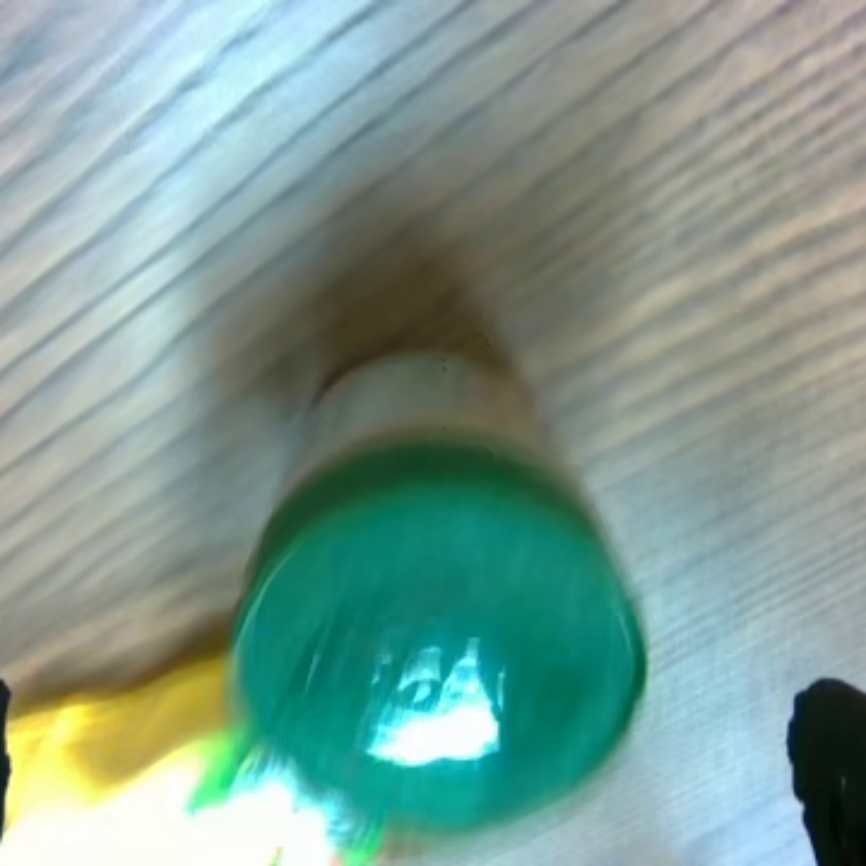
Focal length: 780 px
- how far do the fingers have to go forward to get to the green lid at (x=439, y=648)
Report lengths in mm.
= 15
